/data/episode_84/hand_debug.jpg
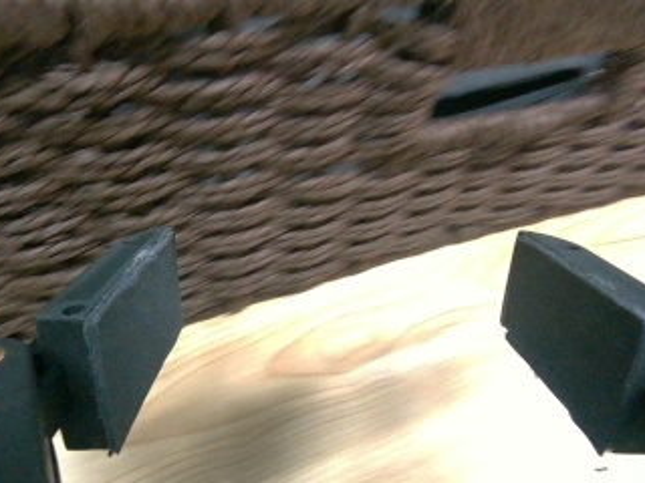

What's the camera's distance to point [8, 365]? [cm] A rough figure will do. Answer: 6
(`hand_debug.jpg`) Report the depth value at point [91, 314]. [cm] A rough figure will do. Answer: 6
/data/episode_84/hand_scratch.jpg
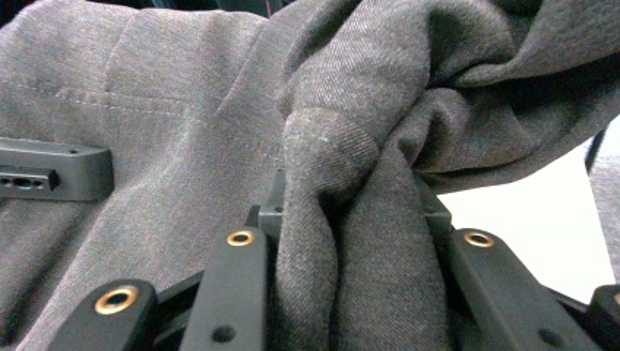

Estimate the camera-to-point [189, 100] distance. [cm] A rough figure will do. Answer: 13
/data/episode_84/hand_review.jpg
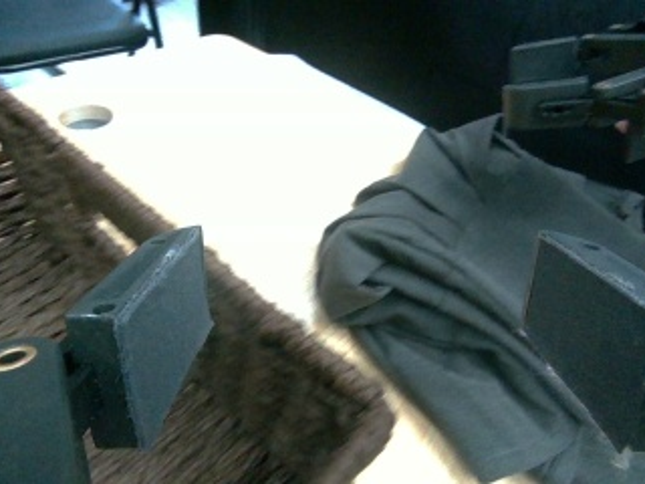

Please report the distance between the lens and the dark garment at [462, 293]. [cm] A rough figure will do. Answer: 25
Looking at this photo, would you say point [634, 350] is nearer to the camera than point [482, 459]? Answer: yep
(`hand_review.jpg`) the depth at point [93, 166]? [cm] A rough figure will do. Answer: 18
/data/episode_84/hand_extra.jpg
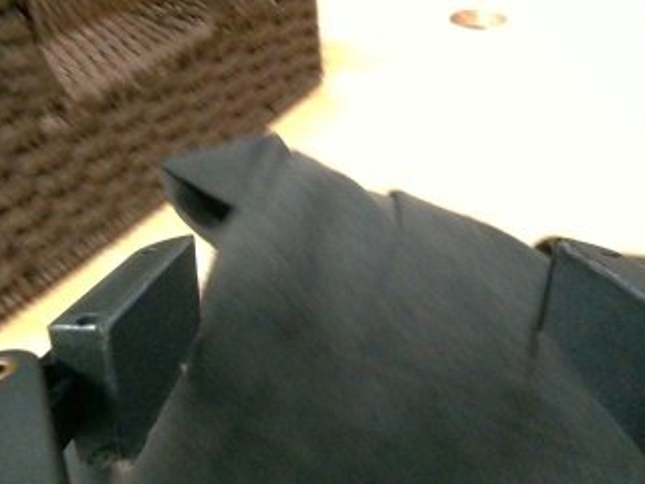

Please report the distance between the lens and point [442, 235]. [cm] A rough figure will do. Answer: 15
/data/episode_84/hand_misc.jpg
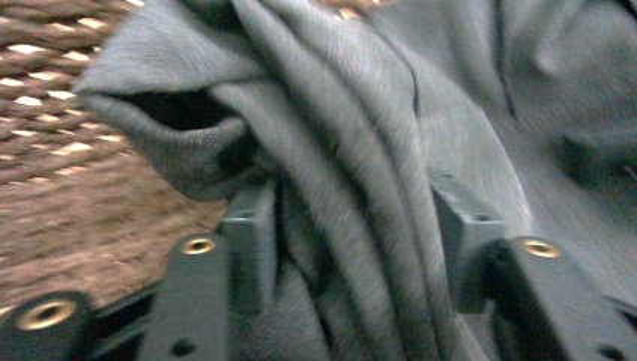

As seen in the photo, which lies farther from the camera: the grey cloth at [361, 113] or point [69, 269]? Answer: point [69, 269]
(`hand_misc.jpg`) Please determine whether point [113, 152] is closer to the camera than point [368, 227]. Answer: nope
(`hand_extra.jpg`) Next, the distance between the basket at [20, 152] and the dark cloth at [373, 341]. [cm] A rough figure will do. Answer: 15
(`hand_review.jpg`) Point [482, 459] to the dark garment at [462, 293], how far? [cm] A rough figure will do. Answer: 9
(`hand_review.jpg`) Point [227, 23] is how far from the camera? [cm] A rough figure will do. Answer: 140
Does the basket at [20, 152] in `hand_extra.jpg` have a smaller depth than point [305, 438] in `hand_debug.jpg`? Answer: nope
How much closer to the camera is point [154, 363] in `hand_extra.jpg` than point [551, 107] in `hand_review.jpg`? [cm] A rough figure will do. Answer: 15
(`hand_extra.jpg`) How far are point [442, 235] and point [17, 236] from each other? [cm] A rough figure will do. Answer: 17
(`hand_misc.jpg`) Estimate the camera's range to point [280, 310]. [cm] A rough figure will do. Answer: 9
